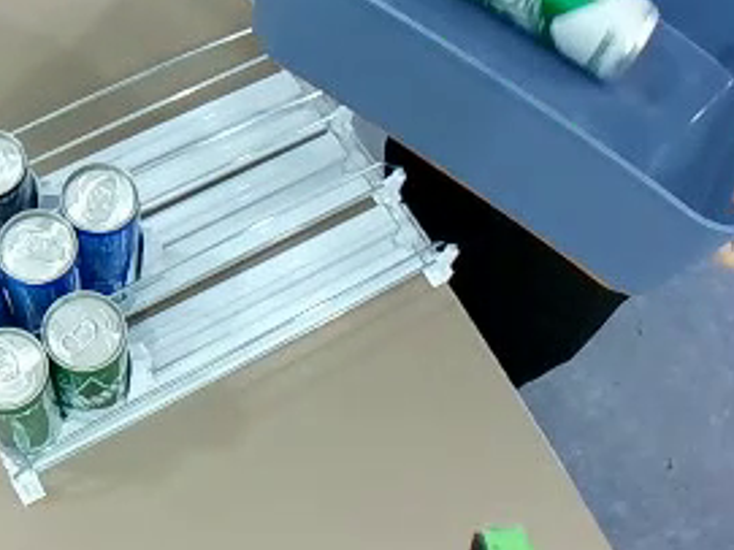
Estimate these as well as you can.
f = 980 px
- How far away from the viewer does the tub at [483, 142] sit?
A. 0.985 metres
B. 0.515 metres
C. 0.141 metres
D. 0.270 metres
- B
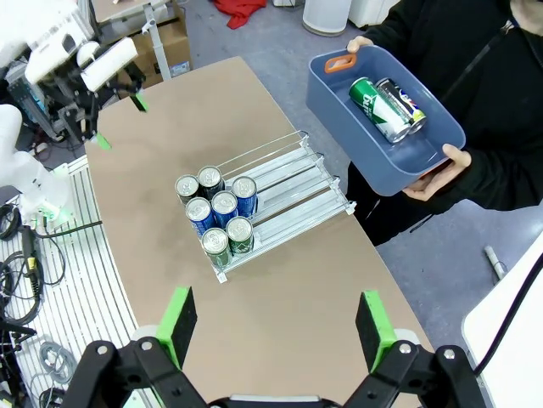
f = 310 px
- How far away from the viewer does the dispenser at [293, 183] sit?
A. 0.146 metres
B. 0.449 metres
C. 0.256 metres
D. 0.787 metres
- D
